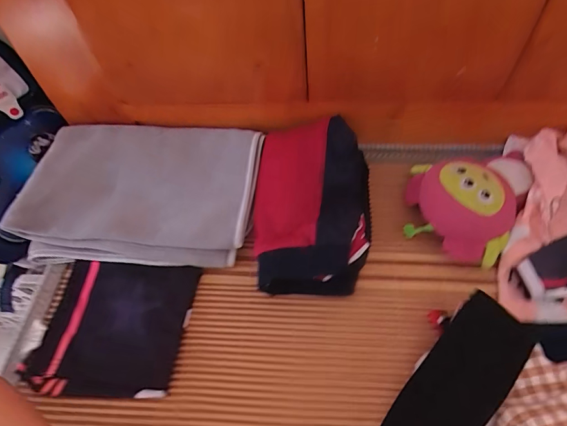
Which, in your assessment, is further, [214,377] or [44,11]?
[44,11]

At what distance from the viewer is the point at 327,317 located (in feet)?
1.781

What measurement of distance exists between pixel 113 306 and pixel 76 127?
346mm

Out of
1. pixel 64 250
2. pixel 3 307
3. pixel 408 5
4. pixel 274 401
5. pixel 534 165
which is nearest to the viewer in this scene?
pixel 408 5

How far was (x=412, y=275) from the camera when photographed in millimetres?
566

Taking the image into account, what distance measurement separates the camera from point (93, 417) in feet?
1.642

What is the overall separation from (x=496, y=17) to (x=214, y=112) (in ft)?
1.464

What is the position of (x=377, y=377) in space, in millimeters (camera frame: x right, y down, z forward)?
(126, 220, 496)

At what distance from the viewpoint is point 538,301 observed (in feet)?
1.695

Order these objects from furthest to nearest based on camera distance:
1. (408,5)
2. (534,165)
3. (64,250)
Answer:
(64,250) → (534,165) → (408,5)

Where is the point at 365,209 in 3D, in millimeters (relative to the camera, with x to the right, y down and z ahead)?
(123, -5, 553)

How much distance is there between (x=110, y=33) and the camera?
0.627 metres

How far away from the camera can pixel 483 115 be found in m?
0.607

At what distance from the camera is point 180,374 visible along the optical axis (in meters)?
0.526

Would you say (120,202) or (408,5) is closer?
(408,5)

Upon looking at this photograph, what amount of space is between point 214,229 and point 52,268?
10.45 inches

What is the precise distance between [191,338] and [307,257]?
0.202m

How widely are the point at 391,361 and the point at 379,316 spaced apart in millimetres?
62

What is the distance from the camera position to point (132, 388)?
19.84 inches

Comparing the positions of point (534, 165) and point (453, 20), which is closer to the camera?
point (453, 20)

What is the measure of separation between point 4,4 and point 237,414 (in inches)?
25.85

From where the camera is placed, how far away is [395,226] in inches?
23.71

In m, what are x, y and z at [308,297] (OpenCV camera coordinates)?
(0.038, 0.126, 0.558)
